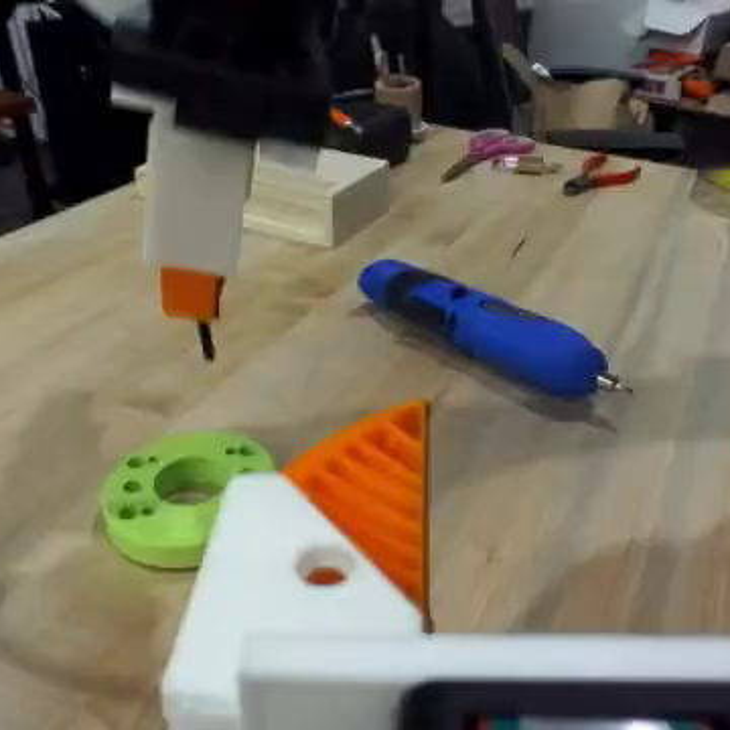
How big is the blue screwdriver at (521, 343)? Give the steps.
True size: about 21.5 cm
Opposite edges: (362, 275), (631, 390)
Size in the image = sqrt((631 - 362)^2 + (390 - 275)^2) = 293 px
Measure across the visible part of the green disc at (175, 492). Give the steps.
True size: about 8.5 cm
Opposite edges: (125, 555), (224, 432)
Size in the image = sqrt((224 - 125)^2 + (555 - 432)^2) = 158 px
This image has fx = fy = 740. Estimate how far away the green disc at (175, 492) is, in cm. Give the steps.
Distance = focal length * true size / size in the image = 740 * 8.5 / 158 = 39.8 cm
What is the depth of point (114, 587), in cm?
34.7
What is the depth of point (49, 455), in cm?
42.2
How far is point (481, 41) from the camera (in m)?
1.438
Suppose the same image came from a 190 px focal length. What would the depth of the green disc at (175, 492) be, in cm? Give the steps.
Distance = focal length * true size / size in the image = 190 * 8.5 / 158 = 10.2 cm
